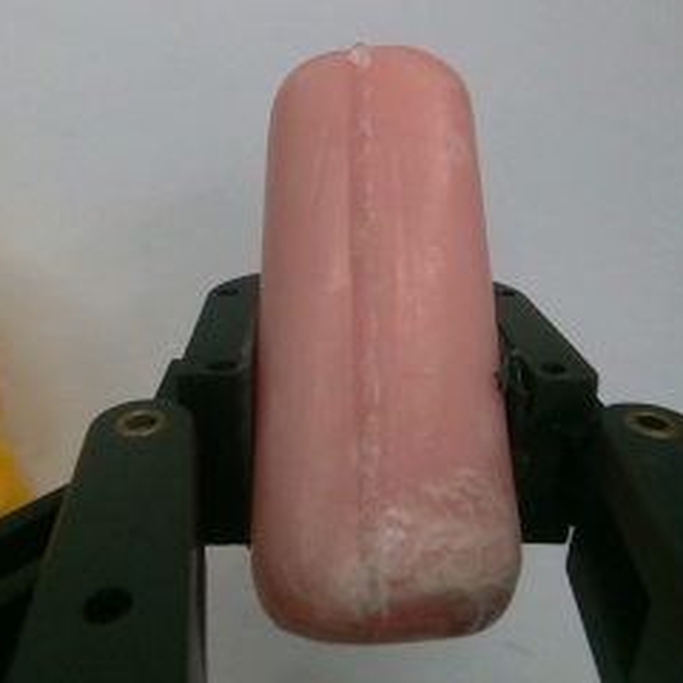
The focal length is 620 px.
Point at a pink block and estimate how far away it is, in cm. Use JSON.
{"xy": [385, 513], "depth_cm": 7.2}
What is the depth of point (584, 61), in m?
0.291
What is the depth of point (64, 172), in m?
0.232
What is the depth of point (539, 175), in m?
0.256
